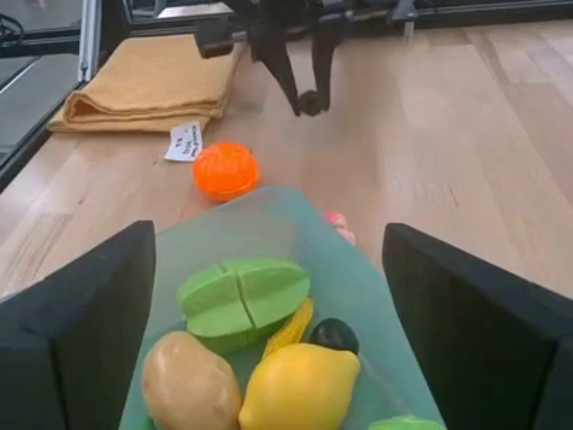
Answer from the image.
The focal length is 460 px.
* **gripper lateral delta to the tan potato at column 190, row 386:** 1.2 inches to the left.
* **Cam-frame gripper up/down to face the tan potato at column 190, row 386:** Down.
* **the tan potato at column 190, row 386 offset from the gripper tips along pointing direction:** 2.7 inches.
